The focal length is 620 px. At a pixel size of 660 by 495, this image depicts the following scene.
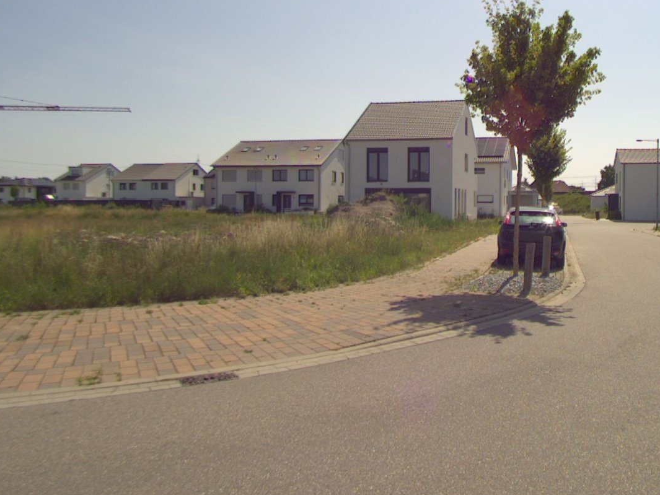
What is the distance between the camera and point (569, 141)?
2941 centimetres

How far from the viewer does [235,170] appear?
251ft

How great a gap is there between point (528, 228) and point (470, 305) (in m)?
6.32

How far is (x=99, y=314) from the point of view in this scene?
29.3 ft

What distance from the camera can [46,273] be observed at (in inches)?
407

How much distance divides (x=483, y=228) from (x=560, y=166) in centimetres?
495

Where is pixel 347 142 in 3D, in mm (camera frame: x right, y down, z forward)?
(1395, -7327, 44672)

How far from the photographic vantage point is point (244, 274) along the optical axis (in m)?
10.8

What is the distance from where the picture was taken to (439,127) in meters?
43.5

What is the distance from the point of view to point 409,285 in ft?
37.2

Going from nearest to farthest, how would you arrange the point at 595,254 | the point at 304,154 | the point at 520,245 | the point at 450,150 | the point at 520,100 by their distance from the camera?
1. the point at 520,100
2. the point at 520,245
3. the point at 595,254
4. the point at 450,150
5. the point at 304,154

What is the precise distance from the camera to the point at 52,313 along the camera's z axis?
886 cm

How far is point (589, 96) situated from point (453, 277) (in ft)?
15.0

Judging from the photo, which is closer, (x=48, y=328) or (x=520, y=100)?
(x=48, y=328)

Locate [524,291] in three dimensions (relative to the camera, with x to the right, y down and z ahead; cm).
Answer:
(346, 77, 1062)

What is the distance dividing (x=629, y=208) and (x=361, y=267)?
192 feet

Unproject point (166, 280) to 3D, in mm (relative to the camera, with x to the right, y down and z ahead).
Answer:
(-2523, 489, 10230)

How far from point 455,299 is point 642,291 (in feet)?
12.0

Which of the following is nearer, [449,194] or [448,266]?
[448,266]

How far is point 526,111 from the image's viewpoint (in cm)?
1156

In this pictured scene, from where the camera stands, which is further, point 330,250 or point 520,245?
point 330,250

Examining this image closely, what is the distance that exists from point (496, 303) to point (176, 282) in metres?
4.98

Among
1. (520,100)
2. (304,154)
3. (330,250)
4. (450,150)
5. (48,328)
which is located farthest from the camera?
(304,154)
